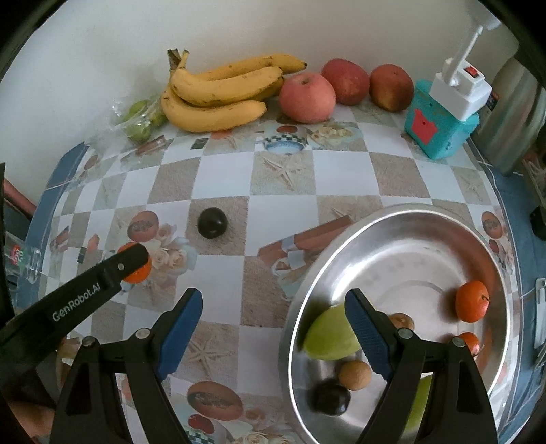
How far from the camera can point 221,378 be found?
0.476ft

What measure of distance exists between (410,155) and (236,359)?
0.294m

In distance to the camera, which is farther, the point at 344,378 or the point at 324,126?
the point at 324,126

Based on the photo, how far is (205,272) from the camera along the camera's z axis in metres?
0.185

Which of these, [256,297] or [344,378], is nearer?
[344,378]

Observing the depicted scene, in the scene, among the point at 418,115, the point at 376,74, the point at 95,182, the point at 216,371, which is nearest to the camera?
the point at 216,371

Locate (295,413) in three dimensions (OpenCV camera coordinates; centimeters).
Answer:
(1.6, 12.0, 10.3)

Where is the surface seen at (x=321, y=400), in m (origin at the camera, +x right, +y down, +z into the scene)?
(0.036, 0.120, 0.114)

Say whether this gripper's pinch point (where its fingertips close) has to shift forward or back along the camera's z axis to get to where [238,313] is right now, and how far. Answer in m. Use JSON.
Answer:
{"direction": "forward", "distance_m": 0.038}

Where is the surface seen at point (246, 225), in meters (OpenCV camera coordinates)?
(-0.024, -0.009, 0.197)

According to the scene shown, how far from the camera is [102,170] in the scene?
10.87 inches

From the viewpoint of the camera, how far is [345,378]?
0.121m

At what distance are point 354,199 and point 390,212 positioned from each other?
49 mm

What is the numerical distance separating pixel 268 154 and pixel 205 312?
17.8 cm

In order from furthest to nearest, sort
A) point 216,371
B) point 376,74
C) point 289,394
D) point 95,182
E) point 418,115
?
point 95,182
point 376,74
point 418,115
point 216,371
point 289,394

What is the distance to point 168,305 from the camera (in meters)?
0.176

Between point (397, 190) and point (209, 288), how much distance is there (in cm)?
21.3

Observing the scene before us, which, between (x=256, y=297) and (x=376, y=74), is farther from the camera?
(x=376, y=74)

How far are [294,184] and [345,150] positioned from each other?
0.078 metres

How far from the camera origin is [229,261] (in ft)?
0.611

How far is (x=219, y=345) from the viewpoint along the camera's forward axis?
0.517 ft

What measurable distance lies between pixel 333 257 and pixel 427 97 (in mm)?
221

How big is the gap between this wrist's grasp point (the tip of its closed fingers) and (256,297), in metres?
0.047

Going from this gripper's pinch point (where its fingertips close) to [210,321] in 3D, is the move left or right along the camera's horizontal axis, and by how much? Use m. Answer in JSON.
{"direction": "left", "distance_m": 0.055}

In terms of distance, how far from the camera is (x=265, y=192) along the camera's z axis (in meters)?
0.207

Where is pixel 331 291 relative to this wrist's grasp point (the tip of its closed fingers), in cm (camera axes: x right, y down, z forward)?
(4.5, 0.8, 2.5)

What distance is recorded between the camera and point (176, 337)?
0.075 m
